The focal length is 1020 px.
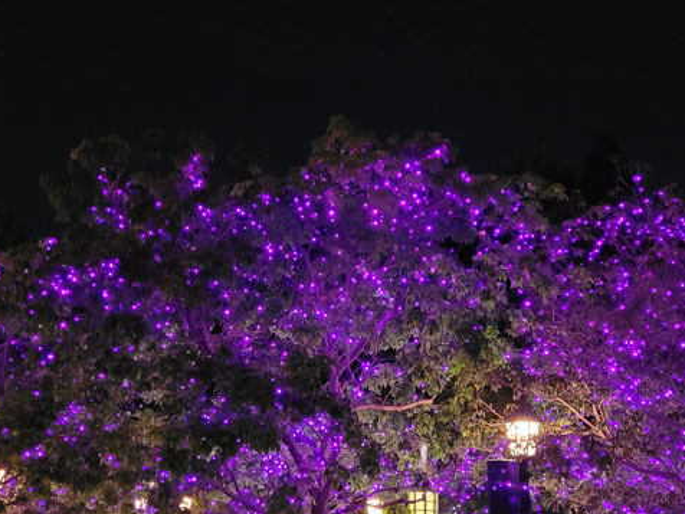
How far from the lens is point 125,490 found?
50.4 ft

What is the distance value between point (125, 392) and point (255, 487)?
243 centimetres

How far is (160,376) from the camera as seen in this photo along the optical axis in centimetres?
1387

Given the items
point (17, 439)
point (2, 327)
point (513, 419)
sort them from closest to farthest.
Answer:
1. point (513, 419)
2. point (17, 439)
3. point (2, 327)

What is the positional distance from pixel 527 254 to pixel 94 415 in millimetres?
6983

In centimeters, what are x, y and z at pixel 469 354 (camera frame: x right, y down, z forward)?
(184, 142, 1470)

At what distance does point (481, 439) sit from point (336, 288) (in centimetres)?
325

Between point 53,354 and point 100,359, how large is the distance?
8.85 feet

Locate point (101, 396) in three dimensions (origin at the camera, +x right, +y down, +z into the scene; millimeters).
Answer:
(-3564, 2074, 15123)

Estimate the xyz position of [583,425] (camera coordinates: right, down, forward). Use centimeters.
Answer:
(360, 252, 1504)

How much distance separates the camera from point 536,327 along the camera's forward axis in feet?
49.6

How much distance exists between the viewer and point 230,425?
13.1 metres

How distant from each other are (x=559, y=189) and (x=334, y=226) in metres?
3.45

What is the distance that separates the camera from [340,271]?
48.2 feet

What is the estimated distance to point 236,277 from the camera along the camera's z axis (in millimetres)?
14441

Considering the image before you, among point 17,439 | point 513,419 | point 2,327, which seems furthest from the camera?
point 2,327

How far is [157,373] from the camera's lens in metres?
14.0

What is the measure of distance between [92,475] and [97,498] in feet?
6.95

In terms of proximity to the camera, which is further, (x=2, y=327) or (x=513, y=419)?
(x=2, y=327)

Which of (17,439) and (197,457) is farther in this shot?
(17,439)

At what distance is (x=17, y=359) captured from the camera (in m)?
22.7

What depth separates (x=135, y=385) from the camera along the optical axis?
47.0 feet

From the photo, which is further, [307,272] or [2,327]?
[2,327]
